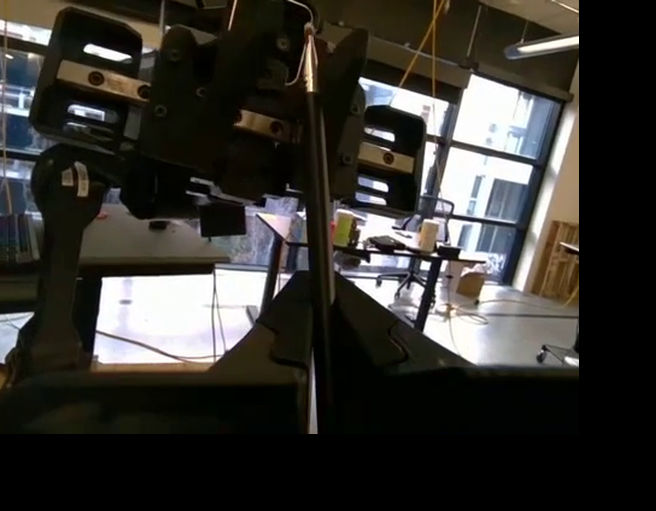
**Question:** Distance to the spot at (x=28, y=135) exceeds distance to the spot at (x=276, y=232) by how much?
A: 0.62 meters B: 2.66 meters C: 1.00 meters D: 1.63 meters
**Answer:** A

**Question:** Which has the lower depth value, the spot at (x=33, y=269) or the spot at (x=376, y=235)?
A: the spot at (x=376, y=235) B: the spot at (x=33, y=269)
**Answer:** B

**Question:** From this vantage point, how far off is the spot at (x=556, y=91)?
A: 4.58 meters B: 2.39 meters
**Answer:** A

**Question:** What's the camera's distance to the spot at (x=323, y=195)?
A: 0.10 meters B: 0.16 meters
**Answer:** A

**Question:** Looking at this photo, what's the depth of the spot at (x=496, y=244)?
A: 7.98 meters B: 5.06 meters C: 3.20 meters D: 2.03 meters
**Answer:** B

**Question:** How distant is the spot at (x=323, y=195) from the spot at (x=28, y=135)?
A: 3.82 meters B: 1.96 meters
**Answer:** A

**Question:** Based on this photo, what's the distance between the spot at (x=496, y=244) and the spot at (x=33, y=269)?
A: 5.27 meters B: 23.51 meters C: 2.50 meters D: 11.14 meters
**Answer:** A

